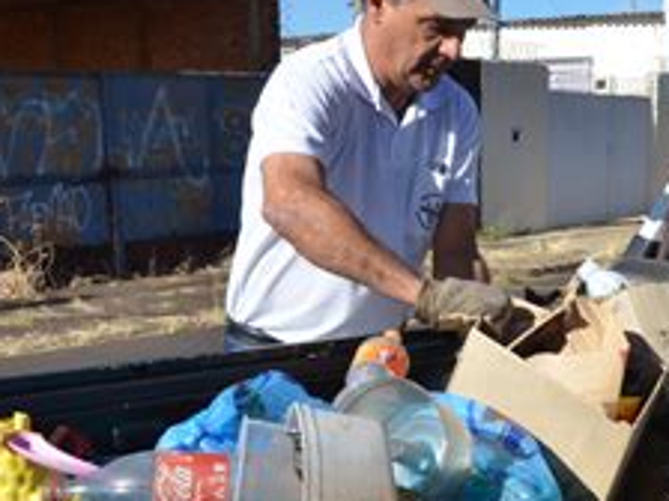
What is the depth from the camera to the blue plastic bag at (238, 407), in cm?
208.0
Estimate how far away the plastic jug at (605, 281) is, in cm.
277.0
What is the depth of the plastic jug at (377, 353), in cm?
250.5
